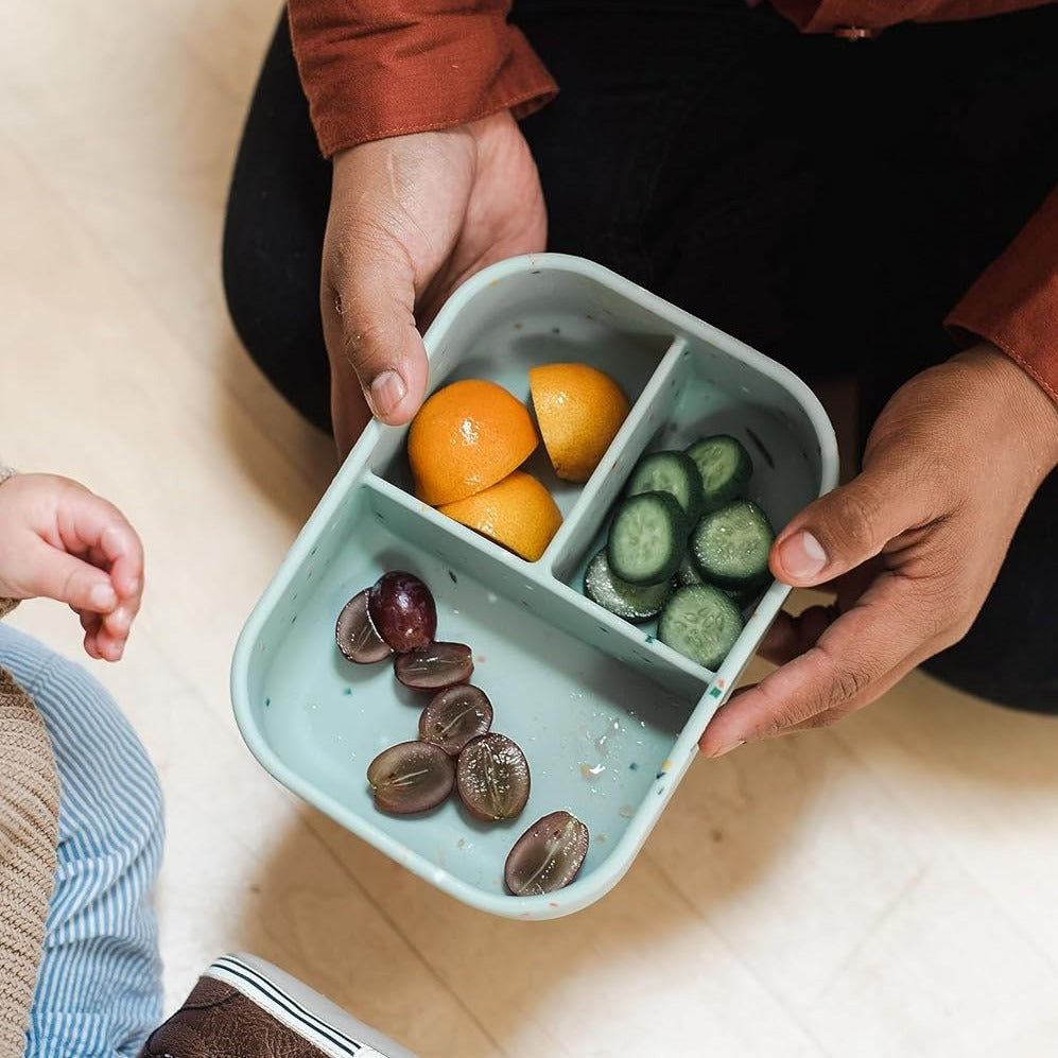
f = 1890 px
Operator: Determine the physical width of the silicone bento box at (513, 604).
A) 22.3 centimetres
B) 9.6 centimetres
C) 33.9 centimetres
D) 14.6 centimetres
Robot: D
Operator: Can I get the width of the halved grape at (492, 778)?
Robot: 2.4 centimetres
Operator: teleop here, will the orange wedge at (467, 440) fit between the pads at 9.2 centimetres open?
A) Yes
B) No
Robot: A
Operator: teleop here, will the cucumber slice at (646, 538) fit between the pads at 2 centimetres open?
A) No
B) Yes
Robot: A
